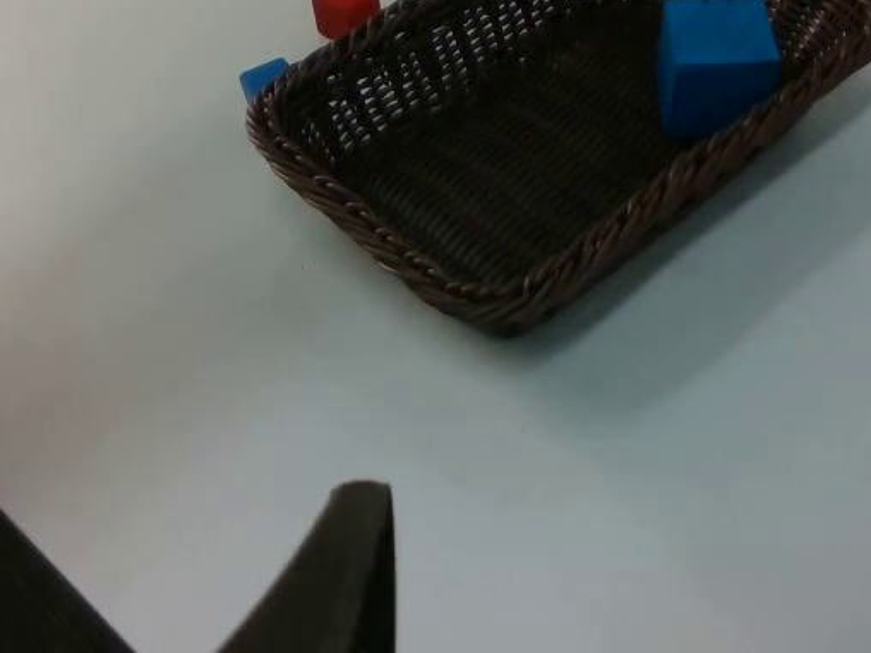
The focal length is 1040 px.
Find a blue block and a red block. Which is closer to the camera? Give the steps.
Blue block: at (719, 65), depth: about 50.6 cm
Red block: at (345, 2), depth: about 62.6 cm
Depths: 50.6 < 62.6
Closer: blue block
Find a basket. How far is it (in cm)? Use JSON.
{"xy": [475, 134], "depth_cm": 56.5}
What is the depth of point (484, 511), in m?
0.428
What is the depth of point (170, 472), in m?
0.451
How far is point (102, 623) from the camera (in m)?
0.409
